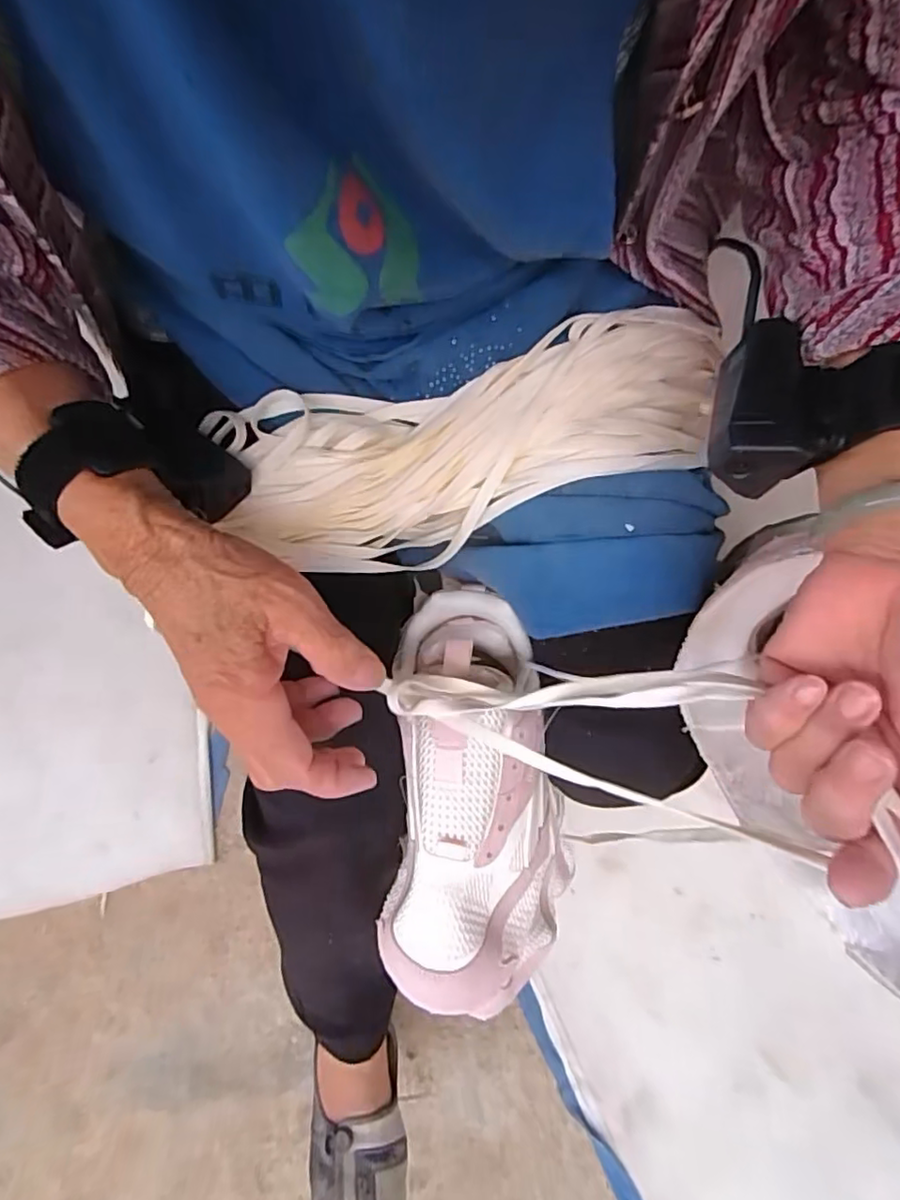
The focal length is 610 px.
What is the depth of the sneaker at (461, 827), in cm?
33.5
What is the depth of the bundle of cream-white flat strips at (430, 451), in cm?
35.1
